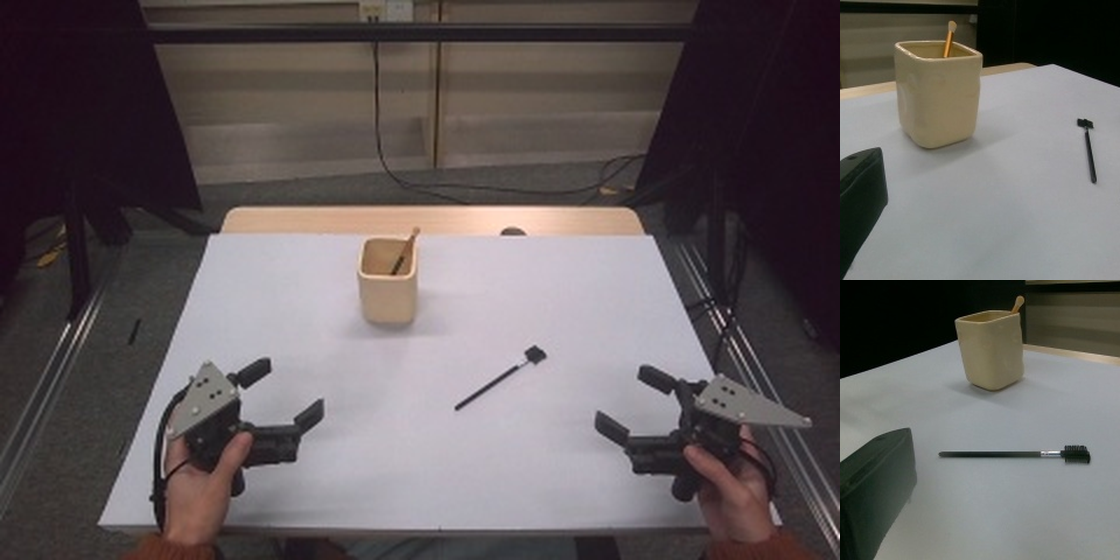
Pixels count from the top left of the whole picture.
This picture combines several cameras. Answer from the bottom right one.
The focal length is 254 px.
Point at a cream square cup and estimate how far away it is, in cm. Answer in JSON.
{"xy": [992, 349], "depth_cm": 37.4}
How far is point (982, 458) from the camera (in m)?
0.276
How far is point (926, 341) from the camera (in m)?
0.954
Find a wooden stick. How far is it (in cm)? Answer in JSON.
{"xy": [1018, 303], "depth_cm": 38.4}
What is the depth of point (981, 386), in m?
0.421
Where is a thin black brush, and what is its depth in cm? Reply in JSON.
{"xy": [1015, 454], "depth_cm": 27.3}
